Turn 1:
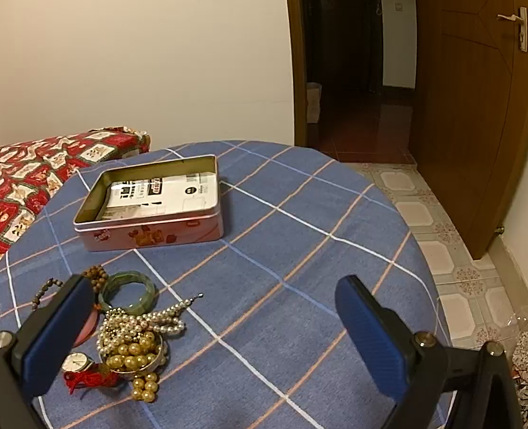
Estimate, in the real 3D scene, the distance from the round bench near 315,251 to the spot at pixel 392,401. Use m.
About 0.19 m.
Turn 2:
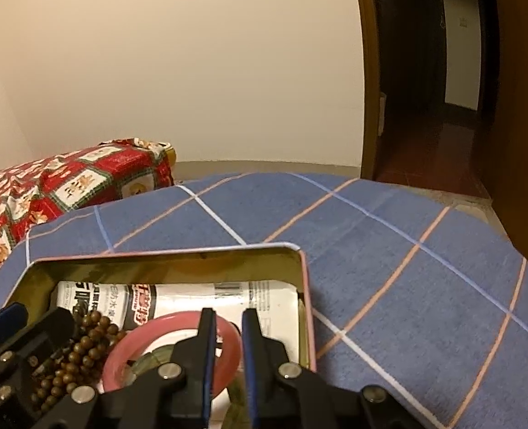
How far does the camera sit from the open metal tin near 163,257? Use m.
About 0.15 m.
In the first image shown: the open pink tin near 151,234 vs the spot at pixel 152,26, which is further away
The spot at pixel 152,26.
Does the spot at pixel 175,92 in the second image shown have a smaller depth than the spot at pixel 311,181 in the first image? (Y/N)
N.
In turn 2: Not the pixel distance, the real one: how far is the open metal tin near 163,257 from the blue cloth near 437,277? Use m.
About 0.18 m.
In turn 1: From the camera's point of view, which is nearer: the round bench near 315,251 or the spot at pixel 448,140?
The round bench near 315,251.
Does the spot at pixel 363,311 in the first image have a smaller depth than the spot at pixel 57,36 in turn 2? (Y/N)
Y.
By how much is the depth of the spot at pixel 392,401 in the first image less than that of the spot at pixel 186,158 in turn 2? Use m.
1.29 m.
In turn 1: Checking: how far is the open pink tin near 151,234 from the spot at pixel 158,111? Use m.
About 1.42 m.
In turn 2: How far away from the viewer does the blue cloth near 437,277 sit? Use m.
About 0.16 m.
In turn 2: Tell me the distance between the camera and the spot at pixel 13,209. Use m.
About 0.30 m.
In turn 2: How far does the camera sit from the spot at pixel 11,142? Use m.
About 1.46 m.
